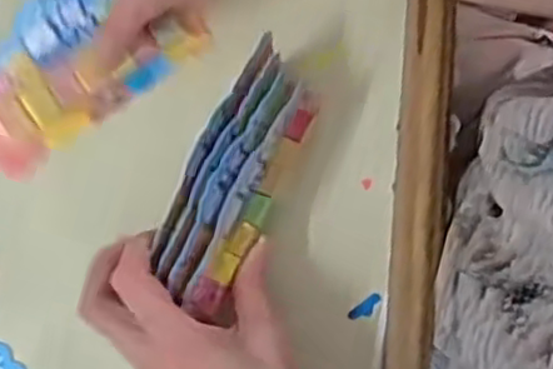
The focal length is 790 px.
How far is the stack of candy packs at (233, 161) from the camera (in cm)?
40.5
